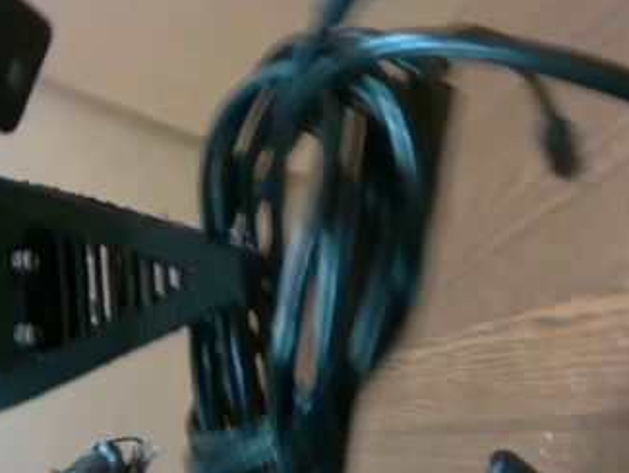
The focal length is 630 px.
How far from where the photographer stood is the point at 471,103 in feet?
2.006

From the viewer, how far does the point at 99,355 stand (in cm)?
17.6

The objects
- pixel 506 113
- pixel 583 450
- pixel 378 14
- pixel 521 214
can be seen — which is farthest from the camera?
pixel 378 14

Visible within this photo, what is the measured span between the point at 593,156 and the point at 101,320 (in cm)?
35.6

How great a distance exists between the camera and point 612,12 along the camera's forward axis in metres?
0.447

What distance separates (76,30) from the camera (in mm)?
894

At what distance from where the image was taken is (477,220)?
53.9 centimetres

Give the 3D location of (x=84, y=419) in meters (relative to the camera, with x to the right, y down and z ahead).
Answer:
(-0.342, 0.272, 0.927)

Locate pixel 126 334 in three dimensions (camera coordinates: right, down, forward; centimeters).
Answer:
(-5.3, 2.8, 17.7)

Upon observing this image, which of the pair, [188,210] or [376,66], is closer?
[376,66]

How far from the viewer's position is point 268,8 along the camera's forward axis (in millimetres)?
758

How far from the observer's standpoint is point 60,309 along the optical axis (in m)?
0.179

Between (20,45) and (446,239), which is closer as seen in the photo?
(20,45)

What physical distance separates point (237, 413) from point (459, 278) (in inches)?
15.75

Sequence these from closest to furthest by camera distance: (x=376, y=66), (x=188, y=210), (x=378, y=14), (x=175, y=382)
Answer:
(x=376, y=66) → (x=378, y=14) → (x=175, y=382) → (x=188, y=210)

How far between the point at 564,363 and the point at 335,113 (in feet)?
1.065

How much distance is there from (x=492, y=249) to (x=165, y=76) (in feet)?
2.043

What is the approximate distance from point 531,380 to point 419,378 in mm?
154

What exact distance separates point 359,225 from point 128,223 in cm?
8.9

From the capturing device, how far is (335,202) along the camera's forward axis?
0.378ft

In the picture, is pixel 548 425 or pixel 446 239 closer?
pixel 548 425

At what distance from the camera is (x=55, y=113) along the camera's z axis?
1.057 metres

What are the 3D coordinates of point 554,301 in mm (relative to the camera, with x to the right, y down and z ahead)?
(159, 43, 414)
